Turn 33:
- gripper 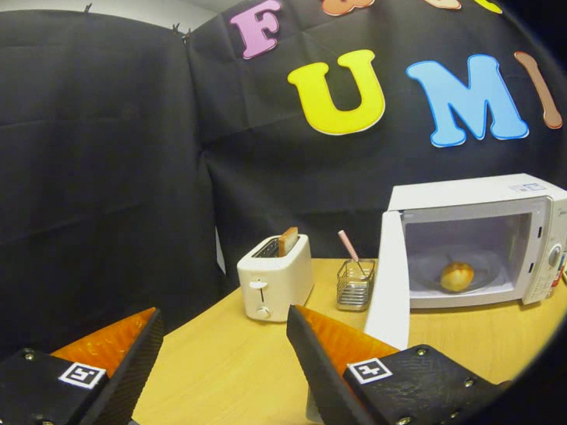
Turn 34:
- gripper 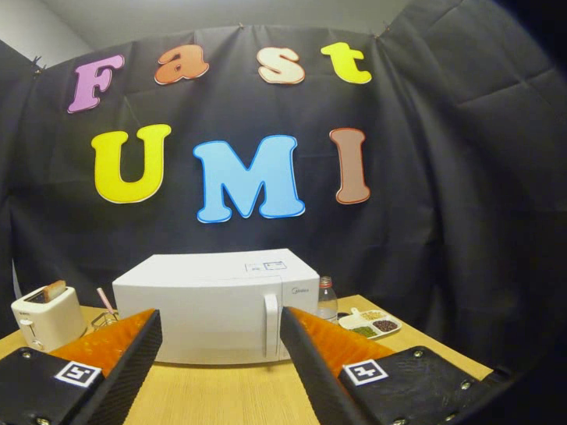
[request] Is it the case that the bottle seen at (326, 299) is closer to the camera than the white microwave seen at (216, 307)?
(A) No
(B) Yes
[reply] A
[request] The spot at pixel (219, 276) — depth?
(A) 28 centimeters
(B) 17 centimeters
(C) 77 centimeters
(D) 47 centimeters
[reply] D
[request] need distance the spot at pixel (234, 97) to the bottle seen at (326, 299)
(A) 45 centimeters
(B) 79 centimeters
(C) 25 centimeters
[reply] B
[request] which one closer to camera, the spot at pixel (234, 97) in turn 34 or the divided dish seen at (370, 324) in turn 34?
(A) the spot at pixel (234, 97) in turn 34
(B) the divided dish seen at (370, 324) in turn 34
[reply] B
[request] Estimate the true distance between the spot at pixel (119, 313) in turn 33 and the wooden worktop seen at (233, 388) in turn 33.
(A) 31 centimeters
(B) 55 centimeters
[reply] B
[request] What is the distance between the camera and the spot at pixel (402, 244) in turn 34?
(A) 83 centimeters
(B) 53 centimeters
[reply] A
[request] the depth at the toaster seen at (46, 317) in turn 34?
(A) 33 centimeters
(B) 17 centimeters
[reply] A
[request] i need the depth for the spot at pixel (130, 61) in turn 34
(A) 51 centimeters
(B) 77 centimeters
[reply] B
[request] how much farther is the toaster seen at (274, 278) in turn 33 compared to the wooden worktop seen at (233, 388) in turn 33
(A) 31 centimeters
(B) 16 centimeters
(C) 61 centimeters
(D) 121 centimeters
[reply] B
